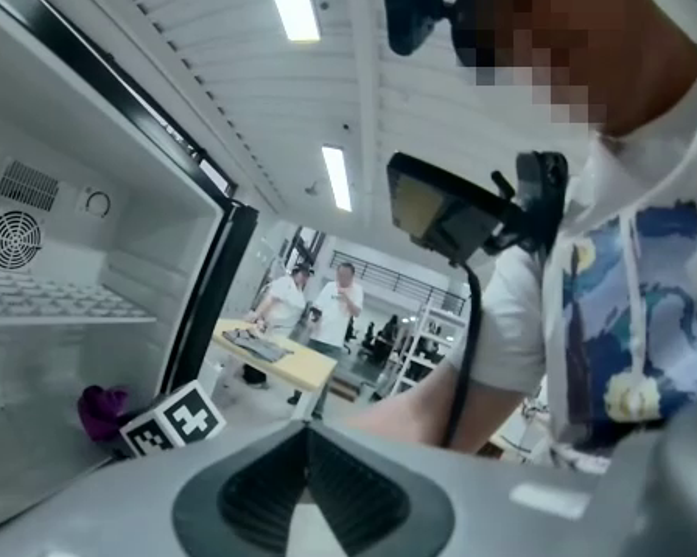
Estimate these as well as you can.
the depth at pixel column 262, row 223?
approx. 368.9 cm
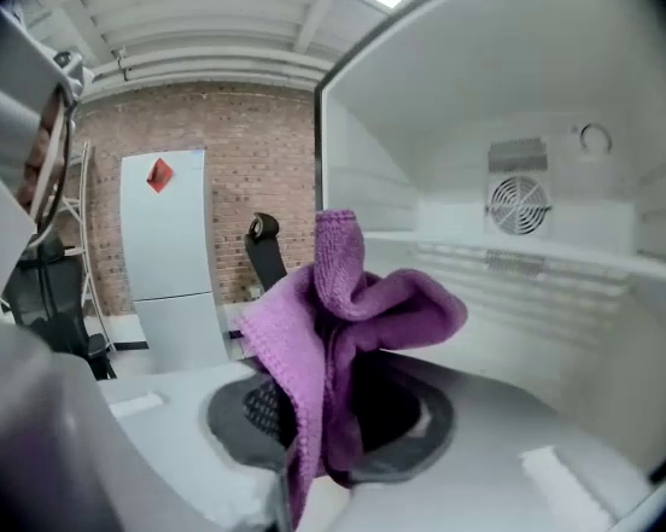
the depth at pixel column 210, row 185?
approx. 112.4 cm
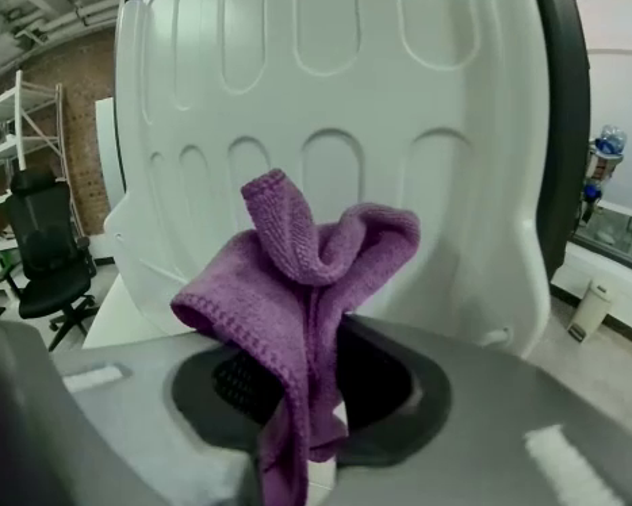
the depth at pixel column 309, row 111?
approx. 9.4 cm
